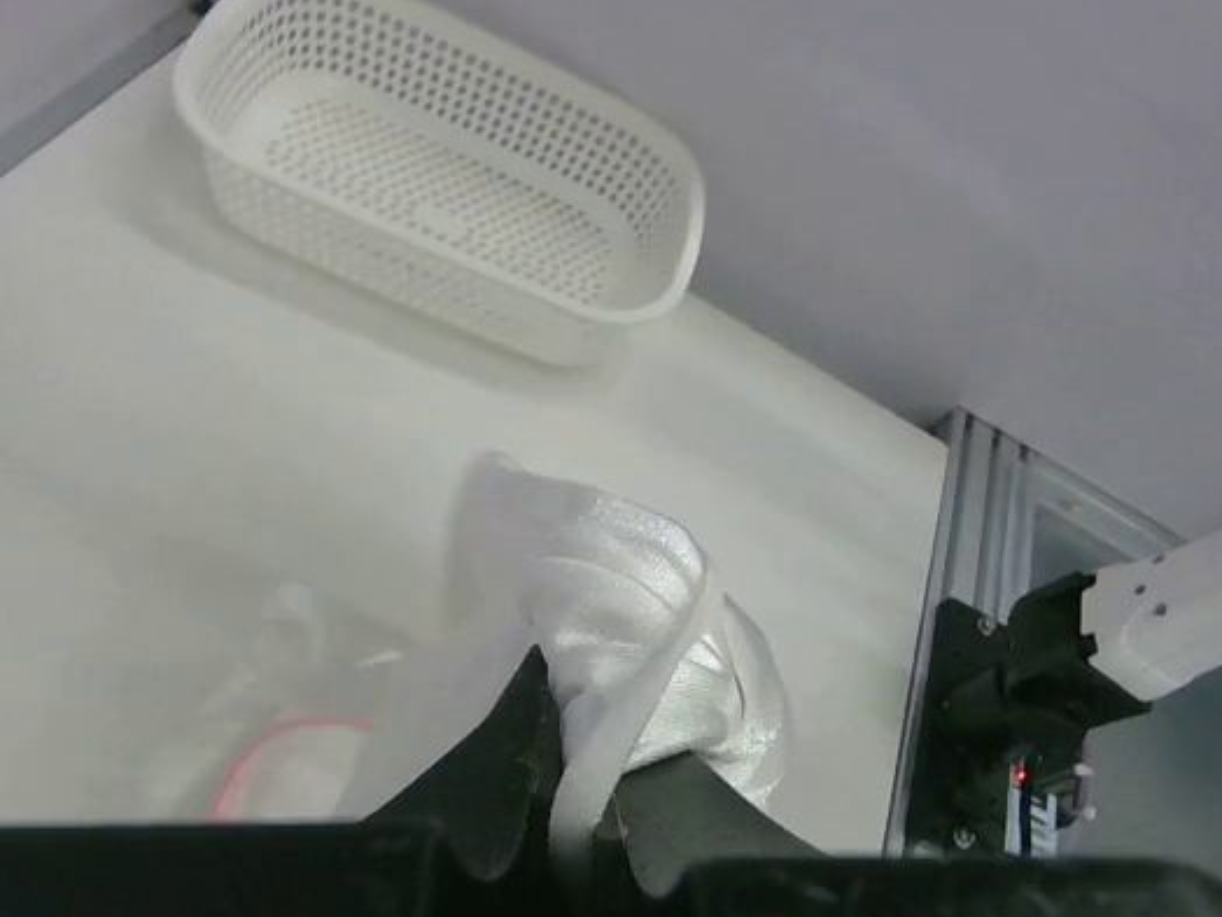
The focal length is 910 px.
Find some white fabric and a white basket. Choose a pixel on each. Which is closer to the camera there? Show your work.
White fabric: at (577, 572), depth: about 13.6 cm
White basket: at (385, 141), depth: about 69.8 cm
Comparison: 13.6 < 69.8
Closer to the camera: white fabric
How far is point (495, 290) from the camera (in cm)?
59.7
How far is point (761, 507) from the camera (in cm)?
67.5
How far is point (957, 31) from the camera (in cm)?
60.3
